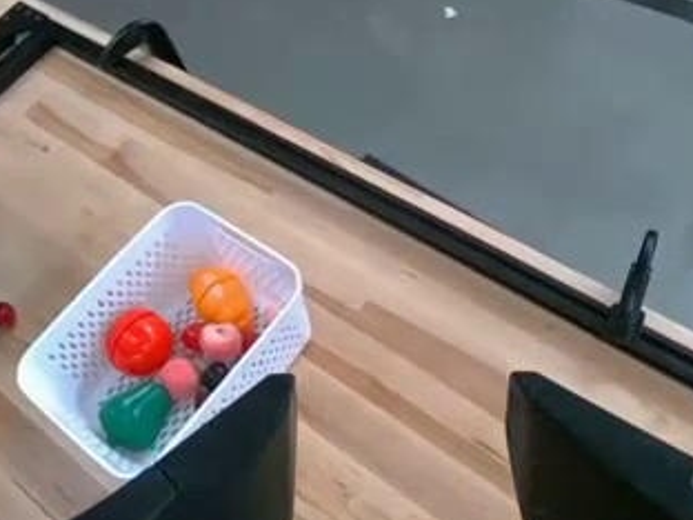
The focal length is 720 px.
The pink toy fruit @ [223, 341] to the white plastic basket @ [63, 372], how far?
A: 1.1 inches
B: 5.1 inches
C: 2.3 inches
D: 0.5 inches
B
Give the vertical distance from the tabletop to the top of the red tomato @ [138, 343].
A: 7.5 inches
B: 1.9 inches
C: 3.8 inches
B
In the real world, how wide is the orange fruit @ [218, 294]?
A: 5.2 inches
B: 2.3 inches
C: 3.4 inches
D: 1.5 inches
B
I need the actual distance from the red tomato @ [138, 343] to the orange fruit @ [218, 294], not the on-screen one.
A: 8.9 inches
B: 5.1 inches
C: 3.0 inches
C
